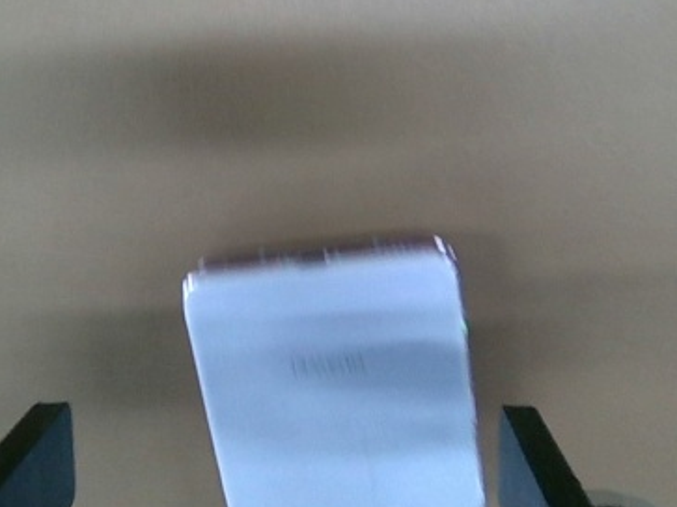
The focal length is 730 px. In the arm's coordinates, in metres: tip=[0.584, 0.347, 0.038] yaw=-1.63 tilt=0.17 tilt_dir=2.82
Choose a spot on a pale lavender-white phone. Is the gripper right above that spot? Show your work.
Pale lavender-white phone: at (331, 394)
Going straight down, the gripper lands at: (298, 353)
Gap right in the image ≈ 0.009 m
Gap up in the image ≈ -0.013 m
Image right, in the arm's axes = (cos(yaw), sin(yaw)) = (cos(-1.63), sin(-1.63)) = (-0.059, -0.998)
Image up, in the arm's axes = (-sin(yaw), cos(yaw)) = (0.998, -0.059)
Move = gap right × image right + gap up × image up = 0.009 × (-0.059, -0.998) + (-0.013) × (0.998, -0.059) = (-0.014, -0.008) m
Goal = tip + move = (0.584, 0.347) + (-0.014, -0.008) = (0.570, 0.339) m
Length of the move = √((-0.014)² + (-0.008)²) = 0.016 m
Lined up (within 0.02 m)? 0.016 < 0.02, so yes
